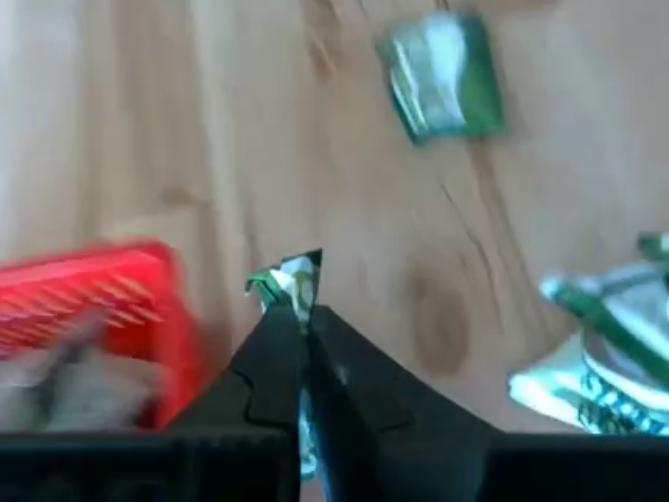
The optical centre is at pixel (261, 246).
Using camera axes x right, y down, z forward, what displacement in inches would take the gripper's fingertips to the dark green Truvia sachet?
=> 2.0, -3.5, 2.6
